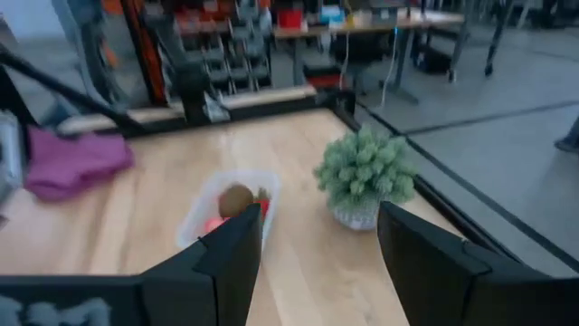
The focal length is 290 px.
The brown kiwi at column 236, row 197 is to the right of the end effector, true?
(A) Yes
(B) No
(B)
After a 80 cm push forward along its pointing axis, is the end effector still shy of the brown kiwi at column 236, row 197?
(A) Yes
(B) No
(B)
